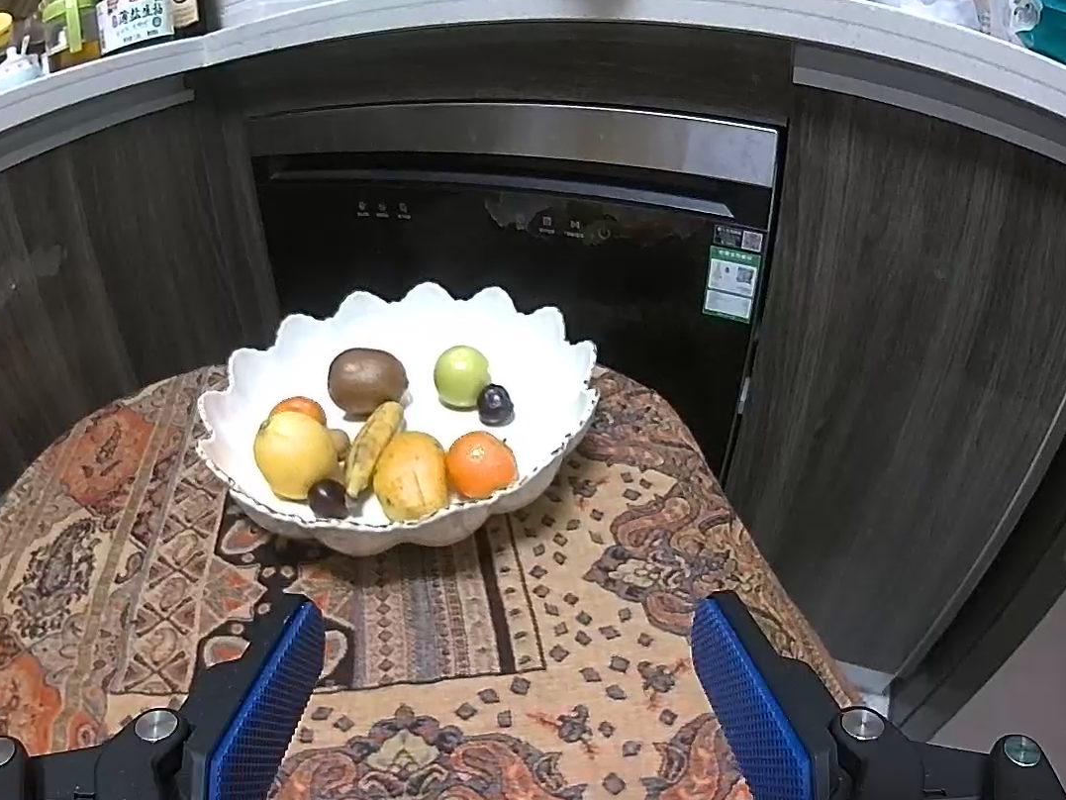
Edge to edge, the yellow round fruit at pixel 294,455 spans 6 cm.
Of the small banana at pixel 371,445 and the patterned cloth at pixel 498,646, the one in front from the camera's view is the patterned cloth.
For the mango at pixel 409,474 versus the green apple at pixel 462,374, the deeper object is the green apple.
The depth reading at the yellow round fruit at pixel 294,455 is 38 cm.
